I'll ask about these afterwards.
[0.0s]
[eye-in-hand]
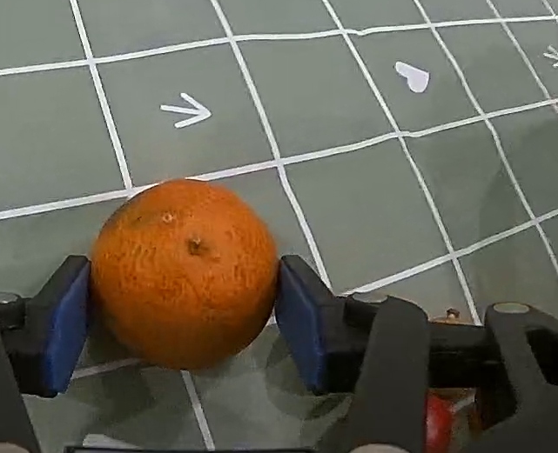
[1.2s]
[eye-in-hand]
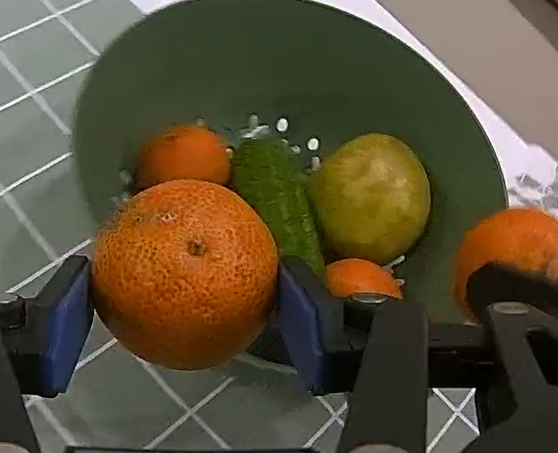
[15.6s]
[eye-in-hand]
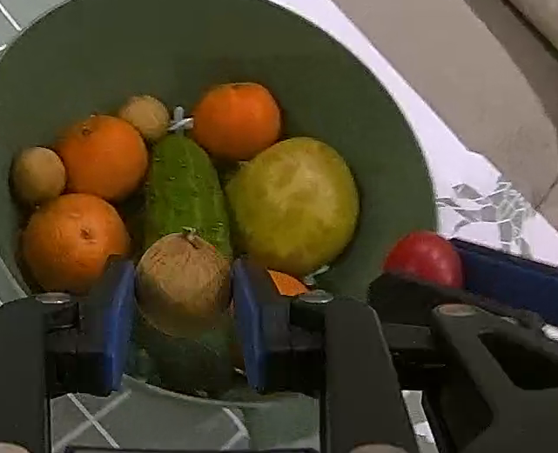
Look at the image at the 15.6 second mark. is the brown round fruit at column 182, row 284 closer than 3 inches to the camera no
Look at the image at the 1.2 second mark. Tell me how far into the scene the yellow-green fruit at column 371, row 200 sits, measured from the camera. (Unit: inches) The camera is 11.6 inches from the yellow-green fruit at column 371, row 200.
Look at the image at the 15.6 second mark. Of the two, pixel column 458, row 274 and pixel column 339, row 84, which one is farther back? Pixel column 339, row 84, it's more distant.
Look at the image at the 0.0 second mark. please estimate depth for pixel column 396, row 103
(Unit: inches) The camera is 9.3 inches from pixel column 396, row 103.
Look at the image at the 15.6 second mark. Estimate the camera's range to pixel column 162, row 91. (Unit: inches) Depth: 12.7 inches.
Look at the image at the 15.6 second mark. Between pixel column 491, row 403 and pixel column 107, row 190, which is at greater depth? Pixel column 107, row 190 is more distant.
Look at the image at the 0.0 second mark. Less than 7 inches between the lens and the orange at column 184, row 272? yes
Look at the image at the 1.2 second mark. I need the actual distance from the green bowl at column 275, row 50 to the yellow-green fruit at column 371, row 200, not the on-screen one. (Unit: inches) I'd say 3.9 inches.
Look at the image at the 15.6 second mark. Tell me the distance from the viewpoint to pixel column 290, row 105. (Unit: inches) Around 12.8 inches.
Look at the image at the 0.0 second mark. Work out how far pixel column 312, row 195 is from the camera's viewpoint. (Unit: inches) Somewhere near 8.1 inches.
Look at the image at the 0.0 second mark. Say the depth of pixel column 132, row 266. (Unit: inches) Depth: 5.3 inches.
